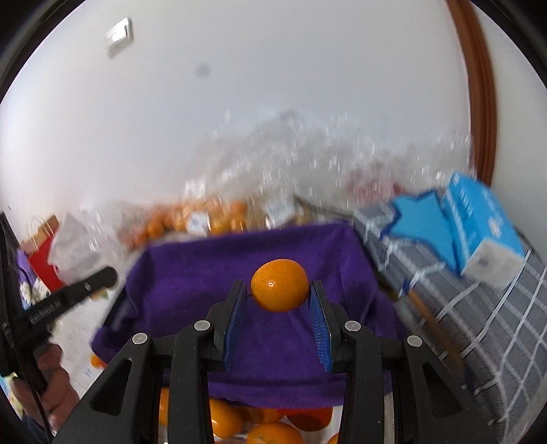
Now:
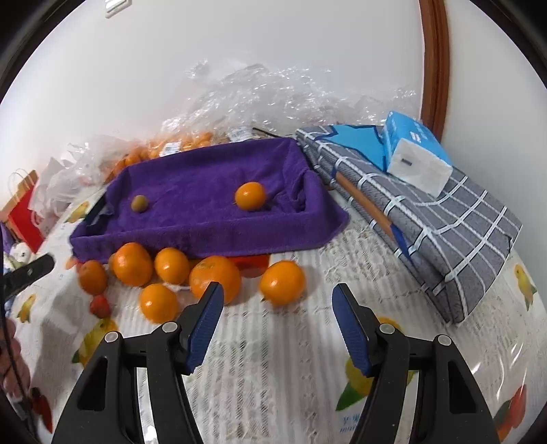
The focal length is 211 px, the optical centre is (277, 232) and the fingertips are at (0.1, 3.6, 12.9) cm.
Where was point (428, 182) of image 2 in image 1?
[499, 277]
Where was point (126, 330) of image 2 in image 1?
out of view
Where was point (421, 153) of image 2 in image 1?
[500, 252]
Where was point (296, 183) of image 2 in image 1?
[366, 312]
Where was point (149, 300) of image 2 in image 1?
out of view
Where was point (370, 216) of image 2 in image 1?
[441, 347]
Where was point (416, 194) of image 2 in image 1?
[487, 297]
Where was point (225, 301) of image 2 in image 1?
out of view
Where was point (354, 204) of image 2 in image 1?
[425, 329]
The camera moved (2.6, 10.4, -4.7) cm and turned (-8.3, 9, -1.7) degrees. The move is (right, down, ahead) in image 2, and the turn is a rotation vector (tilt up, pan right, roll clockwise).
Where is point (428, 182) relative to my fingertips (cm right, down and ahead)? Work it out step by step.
In image 1: (499, 277)
Lens distortion: too large to triangulate
Depth: about 22.2 cm
Right of the camera: about 20.1 cm
Down from the camera: about -6.7 cm
Offset = (right, down, depth) - fingertips = (20.1, -6.7, 22.2) - (0.1, 3.6, 12.9) = (20.0, -10.3, 9.3) cm
Between the fingers? no
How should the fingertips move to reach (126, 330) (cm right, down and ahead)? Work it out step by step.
In image 1: out of view, so can't triangulate
Depth: about 14.1 cm
Right of the camera: about -13.9 cm
Down from the camera: about 9.0 cm
Offset = (right, down, depth) - fingertips = (-13.9, 9.0, 14.1) - (0.1, 3.6, 12.9) = (-14.0, 5.4, 1.2) cm
Between the fingers? no
